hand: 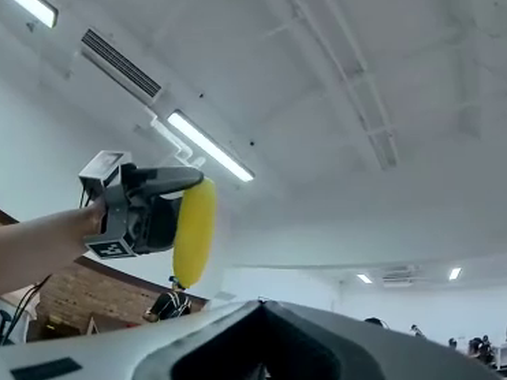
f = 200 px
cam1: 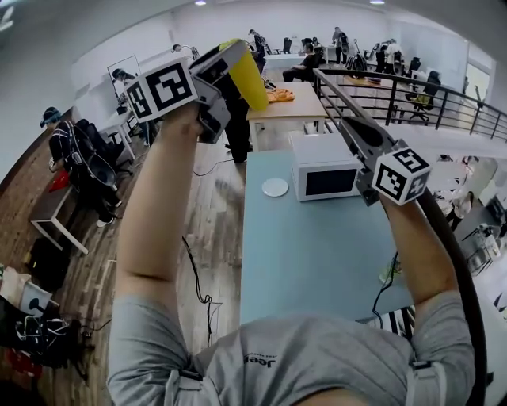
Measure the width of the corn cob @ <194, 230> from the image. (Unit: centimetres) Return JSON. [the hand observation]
{"value_cm": 5.0}
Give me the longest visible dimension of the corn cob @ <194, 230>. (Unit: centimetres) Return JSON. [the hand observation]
{"value_cm": 15.7}
